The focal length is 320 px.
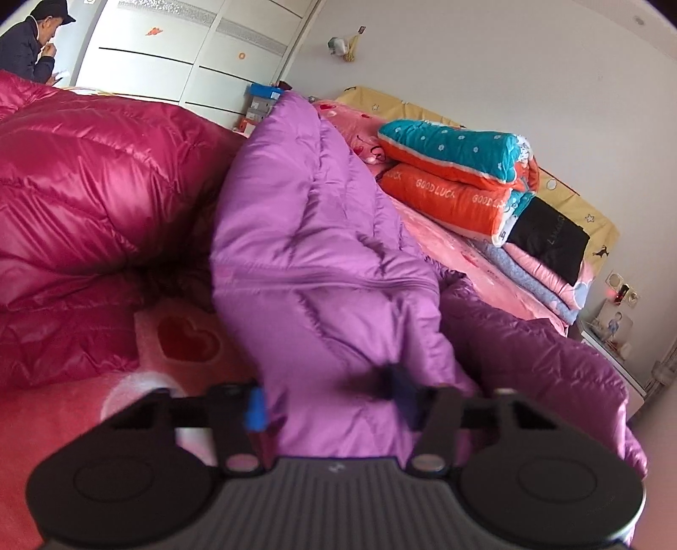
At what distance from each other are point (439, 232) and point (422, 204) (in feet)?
0.649

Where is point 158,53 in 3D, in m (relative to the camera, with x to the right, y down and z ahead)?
(-1.195, -1.616, 1.361)

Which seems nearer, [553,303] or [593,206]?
[553,303]

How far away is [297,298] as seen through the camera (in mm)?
144

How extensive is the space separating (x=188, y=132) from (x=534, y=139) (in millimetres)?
1796

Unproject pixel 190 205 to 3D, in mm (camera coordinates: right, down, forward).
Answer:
(-112, -68, 215)

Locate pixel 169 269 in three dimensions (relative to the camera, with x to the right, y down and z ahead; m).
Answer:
(-0.148, -0.022, 0.249)

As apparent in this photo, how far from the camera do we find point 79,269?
163 mm

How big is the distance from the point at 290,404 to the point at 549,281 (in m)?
1.240

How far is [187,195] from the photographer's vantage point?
211 millimetres

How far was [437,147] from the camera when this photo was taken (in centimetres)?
109.9

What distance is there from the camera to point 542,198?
126.2cm

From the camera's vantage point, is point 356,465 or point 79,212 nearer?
point 356,465

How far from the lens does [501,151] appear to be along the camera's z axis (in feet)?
2.965

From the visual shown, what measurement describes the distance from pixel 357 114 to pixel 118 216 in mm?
1575

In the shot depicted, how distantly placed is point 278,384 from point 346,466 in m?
0.076

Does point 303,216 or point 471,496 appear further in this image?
point 303,216

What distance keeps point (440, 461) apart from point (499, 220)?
1155 mm

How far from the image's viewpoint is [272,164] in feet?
0.612

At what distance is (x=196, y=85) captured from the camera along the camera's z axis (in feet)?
5.718

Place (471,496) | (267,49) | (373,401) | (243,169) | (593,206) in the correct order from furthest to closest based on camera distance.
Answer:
(267,49) → (593,206) → (243,169) → (373,401) → (471,496)

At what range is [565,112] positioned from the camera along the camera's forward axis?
1170 mm

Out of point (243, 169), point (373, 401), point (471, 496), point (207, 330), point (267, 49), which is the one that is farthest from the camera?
point (267, 49)
